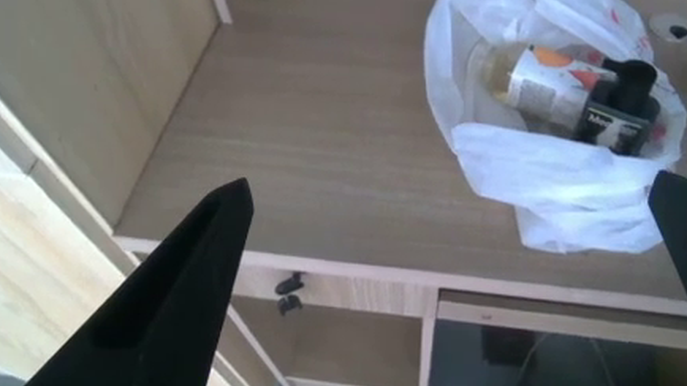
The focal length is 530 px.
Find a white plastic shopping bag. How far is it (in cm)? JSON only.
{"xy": [575, 187], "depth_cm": 40.4}
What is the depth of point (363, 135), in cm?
57.8
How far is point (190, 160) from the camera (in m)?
0.558
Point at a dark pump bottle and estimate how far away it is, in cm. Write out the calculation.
Location: (619, 108)
Opposite edges: (590, 93), (656, 118)
Size in the image = sqrt((656 - 590)**2 + (118 - 93)**2) = 71 px
Actual size ~ 6.0 cm
Distance from the camera = focal length * actual size / size in the image = 530 * 6.0 / 71 = 44.8 cm
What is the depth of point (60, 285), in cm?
59.9
